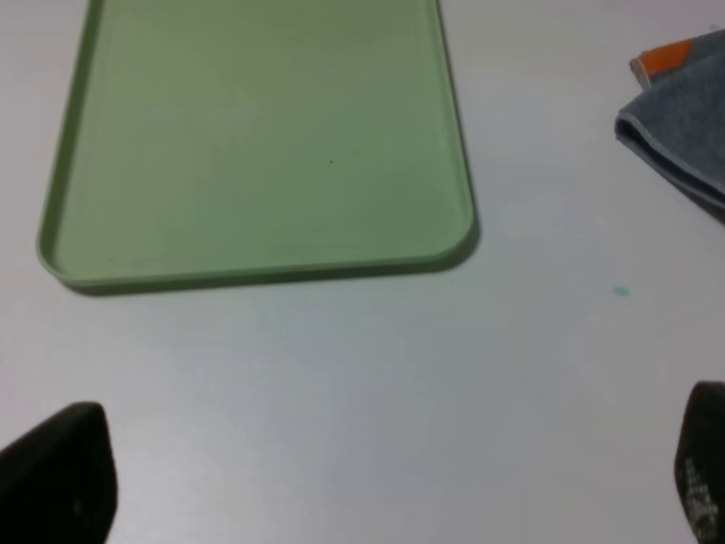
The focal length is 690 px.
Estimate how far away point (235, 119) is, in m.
0.49
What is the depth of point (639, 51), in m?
0.51
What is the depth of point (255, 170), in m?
0.46
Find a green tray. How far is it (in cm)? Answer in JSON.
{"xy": [262, 136], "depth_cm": 47.9}
